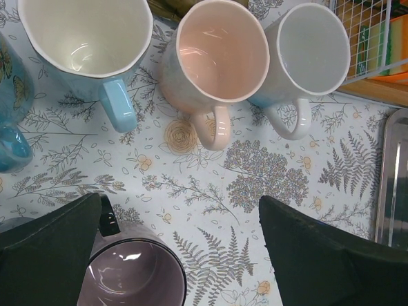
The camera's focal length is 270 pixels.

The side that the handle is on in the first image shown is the left.
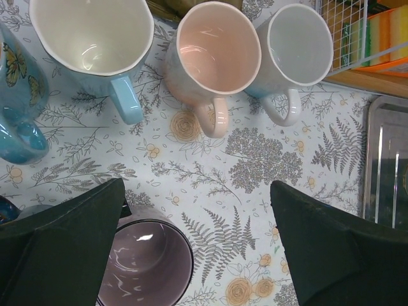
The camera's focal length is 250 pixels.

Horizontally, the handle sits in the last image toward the left.
